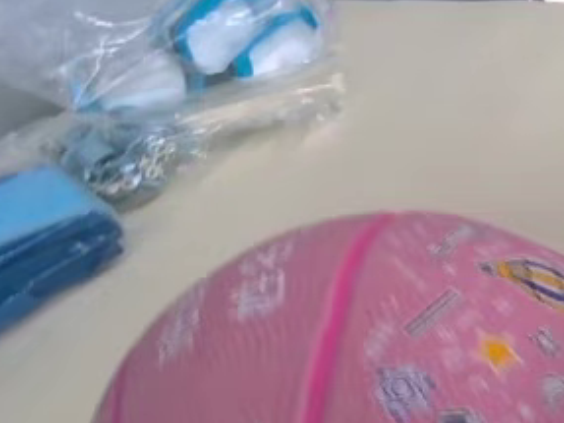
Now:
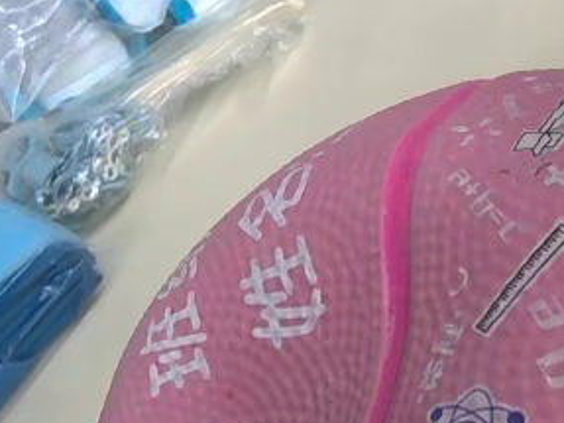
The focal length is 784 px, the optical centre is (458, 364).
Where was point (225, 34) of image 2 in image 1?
[276, 95]
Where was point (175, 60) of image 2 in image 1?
[230, 102]
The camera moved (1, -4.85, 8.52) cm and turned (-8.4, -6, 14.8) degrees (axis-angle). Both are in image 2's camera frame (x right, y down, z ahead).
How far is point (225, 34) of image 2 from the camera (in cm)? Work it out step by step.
Match in image 1: (276, 95)
Lens distortion: small
With the camera's turn undone = (276, 95) rotated by (8.4, 6, -14.8) degrees = (273, 17)
Disparity in x = 273 - 225 = 48 px
Pixels from centre = 273 - 458 = -185 px
Depth = (focal length × move right - pixels from centre × move ahead) / disparity = (784 × 1 - (-185) × 8.52) / 48 = (784 - (-1576.2)) / 48 = 2360.2 / 48 = 49.2 cm
